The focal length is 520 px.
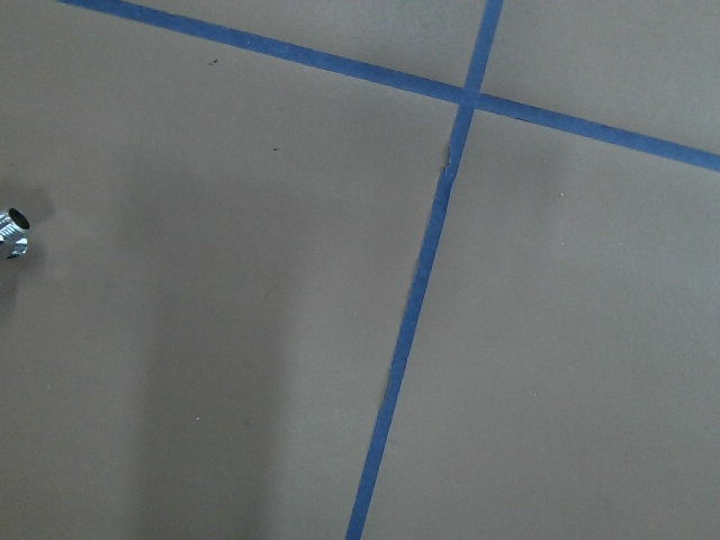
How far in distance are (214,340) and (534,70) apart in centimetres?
26.8

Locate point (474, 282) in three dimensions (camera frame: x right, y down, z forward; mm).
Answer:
(73, 10, 338)

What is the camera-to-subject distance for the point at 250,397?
342 mm

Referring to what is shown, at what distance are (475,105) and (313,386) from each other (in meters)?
0.21

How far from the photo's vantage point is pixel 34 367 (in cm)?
33.7

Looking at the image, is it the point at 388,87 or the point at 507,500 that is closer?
the point at 388,87

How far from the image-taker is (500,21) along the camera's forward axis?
32.6cm

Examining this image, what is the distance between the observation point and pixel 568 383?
34.4 cm

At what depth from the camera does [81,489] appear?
34.4 cm

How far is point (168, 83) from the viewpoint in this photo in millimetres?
325

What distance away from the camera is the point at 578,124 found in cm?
33.1

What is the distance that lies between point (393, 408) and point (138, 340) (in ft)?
0.56

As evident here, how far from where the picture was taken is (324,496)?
347 millimetres

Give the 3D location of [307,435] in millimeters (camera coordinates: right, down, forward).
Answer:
(-36, 111, 344)

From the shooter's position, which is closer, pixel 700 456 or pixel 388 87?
pixel 388 87

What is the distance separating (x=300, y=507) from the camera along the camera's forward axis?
348 millimetres

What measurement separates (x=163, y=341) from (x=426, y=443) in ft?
0.61

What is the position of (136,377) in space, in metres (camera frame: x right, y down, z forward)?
(-0.147, 0.071, 0.339)

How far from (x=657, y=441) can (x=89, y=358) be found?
380 millimetres

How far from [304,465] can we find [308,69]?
25.7 centimetres
